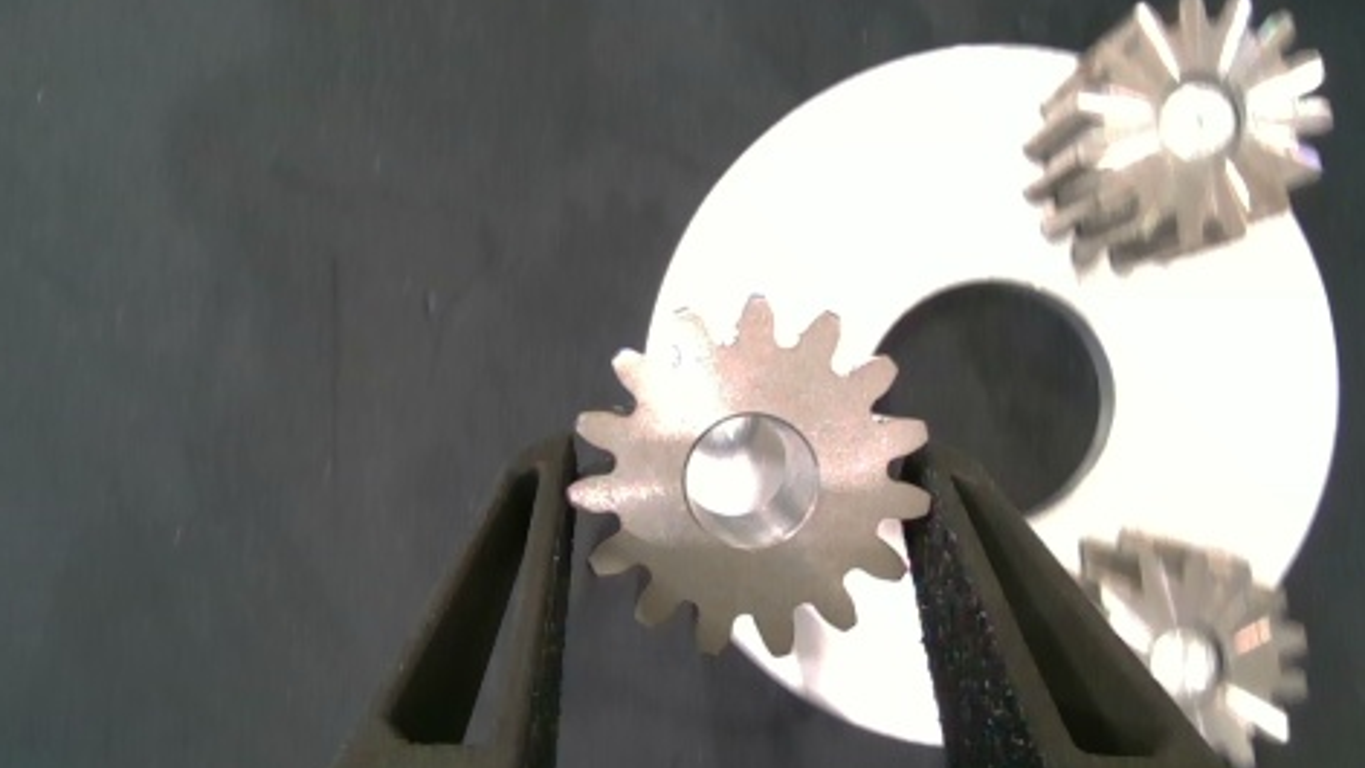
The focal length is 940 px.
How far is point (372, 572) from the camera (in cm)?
20.2
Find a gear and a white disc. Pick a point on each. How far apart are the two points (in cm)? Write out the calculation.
Gear: at (752, 494), depth ≈ 11.8 cm
White disc: at (867, 215), depth ≈ 18.5 cm
Gap across the image ≈ 6.3 cm
Depth gap = 18.5 − 11.8 = 6.7 cm
Straight-line distance = √(gap across the image² + depth gap²) = √(6.3² + 6.7²) = 9.2 cm
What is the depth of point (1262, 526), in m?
0.191
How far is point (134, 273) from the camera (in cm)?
19.7
